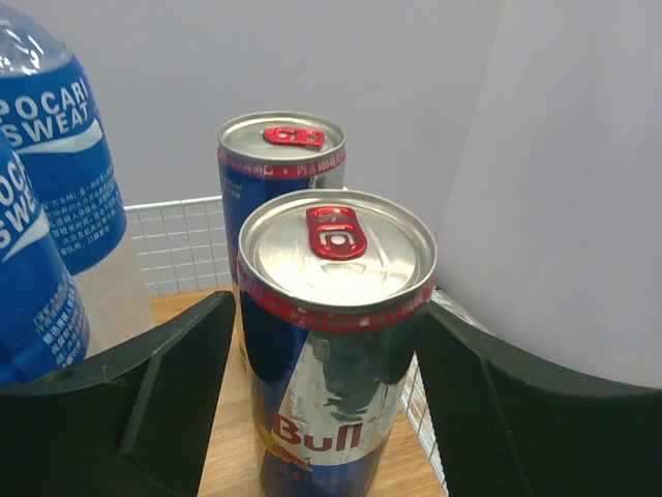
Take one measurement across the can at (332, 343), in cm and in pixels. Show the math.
Real span ~ 4.6 cm
Edges: (246, 343), (415, 343)
Span in the image = 415 - 246 = 169 px
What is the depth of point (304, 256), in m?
0.10
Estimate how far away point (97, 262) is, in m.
0.15
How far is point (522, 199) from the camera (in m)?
0.72
